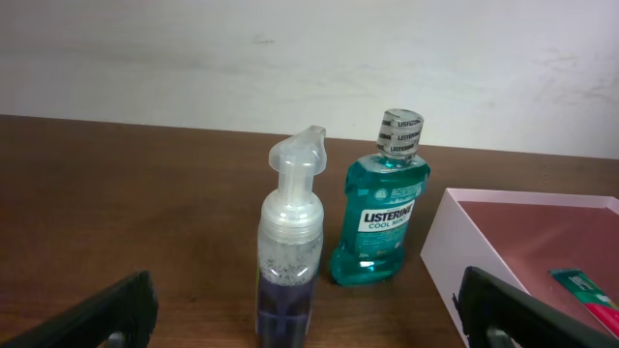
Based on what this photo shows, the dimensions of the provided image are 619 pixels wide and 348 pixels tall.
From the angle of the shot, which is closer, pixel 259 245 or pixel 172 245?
pixel 259 245

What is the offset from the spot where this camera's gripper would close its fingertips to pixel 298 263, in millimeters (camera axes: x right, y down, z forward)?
(-7, 23, 107)

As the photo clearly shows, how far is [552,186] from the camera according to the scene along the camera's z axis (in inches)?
21.46

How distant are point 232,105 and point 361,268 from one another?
41.3 centimetres

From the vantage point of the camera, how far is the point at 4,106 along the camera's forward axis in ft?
1.85

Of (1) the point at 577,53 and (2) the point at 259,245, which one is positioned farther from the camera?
(1) the point at 577,53

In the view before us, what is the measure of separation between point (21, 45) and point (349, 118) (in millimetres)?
575

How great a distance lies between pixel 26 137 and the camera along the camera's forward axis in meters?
0.51

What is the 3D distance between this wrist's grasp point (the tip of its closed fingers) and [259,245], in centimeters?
11.8

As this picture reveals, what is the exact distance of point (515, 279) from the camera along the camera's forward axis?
0.22 meters

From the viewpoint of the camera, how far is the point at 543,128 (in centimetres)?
64.3

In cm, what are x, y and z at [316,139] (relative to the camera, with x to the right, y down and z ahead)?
(0.4, -2.2, 20.0)

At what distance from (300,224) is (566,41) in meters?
0.66

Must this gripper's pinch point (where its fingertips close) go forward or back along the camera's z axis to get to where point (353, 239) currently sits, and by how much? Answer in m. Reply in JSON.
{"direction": "forward", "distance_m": 0.191}

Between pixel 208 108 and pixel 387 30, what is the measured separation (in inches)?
13.83

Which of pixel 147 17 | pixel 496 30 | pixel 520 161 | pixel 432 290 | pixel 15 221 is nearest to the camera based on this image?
pixel 432 290

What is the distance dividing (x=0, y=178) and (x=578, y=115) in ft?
3.25

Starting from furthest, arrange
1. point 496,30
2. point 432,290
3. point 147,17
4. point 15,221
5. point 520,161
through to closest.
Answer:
point 520,161, point 496,30, point 147,17, point 15,221, point 432,290

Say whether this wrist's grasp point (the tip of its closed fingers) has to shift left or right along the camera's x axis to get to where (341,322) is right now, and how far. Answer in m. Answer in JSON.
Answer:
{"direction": "right", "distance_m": 0.028}

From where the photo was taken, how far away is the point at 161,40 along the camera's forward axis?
20.74 inches

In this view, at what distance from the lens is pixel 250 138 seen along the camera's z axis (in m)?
0.59

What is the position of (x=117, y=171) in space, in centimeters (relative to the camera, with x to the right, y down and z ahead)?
(-28.0, -0.5, 45.1)

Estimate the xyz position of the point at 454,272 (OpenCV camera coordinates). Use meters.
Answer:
(0.133, 0.091, 0.291)

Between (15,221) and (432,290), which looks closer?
(432,290)

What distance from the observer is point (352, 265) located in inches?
11.81

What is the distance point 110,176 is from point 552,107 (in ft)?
2.63

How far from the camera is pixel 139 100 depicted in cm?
57.4
